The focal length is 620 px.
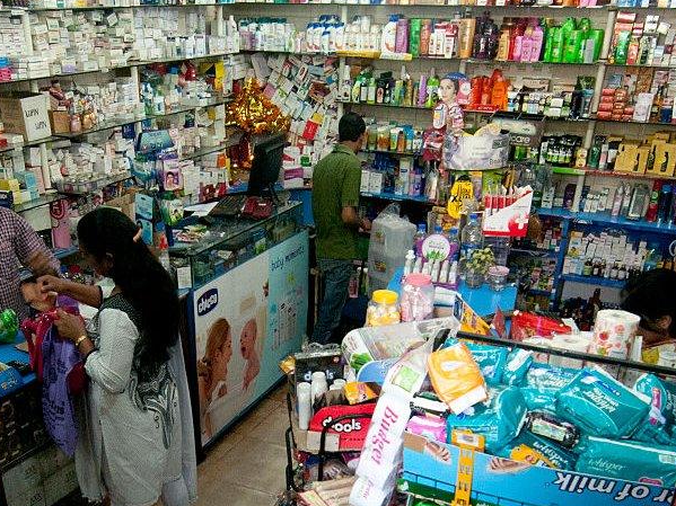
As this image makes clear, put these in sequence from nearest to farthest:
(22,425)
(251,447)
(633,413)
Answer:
(633,413) < (22,425) < (251,447)

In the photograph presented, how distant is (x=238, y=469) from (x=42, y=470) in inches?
56.2

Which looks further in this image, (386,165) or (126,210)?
(386,165)

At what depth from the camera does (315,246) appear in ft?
18.1

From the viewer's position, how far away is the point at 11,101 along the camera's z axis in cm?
476

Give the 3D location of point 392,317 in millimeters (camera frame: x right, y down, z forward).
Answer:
(272, 319, 3066)

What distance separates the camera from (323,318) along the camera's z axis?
17.6 ft

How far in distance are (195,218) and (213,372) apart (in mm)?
1309

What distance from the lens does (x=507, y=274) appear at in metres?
4.03

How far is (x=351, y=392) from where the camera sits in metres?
2.30

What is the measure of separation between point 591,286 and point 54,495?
5.12 metres

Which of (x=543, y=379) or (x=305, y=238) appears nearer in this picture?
(x=543, y=379)

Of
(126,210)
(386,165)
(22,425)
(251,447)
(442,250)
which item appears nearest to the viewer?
(22,425)

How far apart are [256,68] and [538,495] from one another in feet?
21.2

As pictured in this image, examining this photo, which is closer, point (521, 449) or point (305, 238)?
point (521, 449)

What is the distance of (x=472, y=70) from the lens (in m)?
6.53

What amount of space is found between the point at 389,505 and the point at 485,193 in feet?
9.08

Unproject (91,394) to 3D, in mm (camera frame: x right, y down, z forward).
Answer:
(-1160, 678, 3067)

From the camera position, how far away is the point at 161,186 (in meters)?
6.11

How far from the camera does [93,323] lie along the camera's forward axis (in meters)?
3.08

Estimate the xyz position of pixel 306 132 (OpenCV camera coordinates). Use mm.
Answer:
(-352, -1397, 7313)

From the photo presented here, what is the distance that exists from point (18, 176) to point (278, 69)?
131 inches

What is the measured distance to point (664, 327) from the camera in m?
2.97
